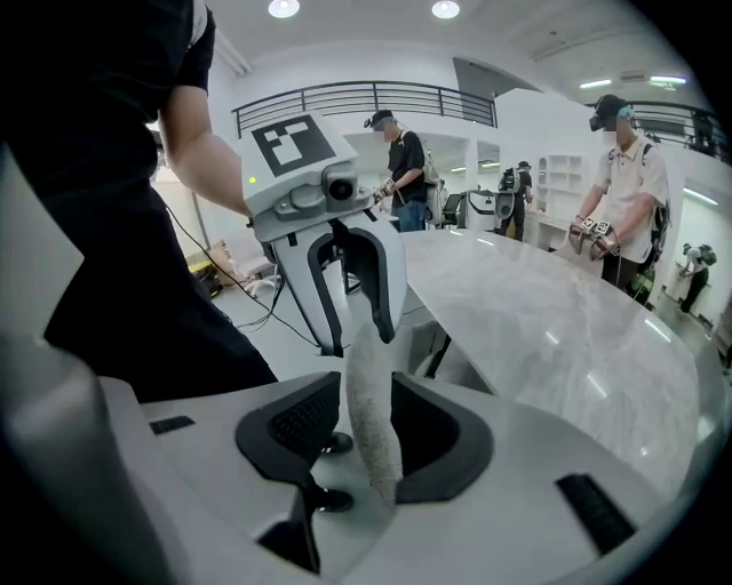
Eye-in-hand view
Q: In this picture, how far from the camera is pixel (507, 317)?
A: 0.259 m.
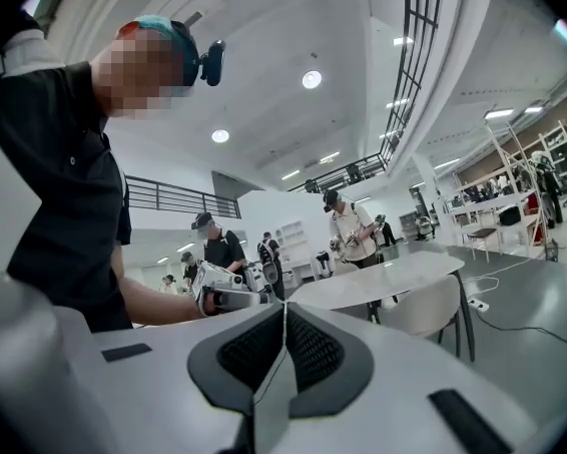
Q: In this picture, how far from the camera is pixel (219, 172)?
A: 6.120 m.
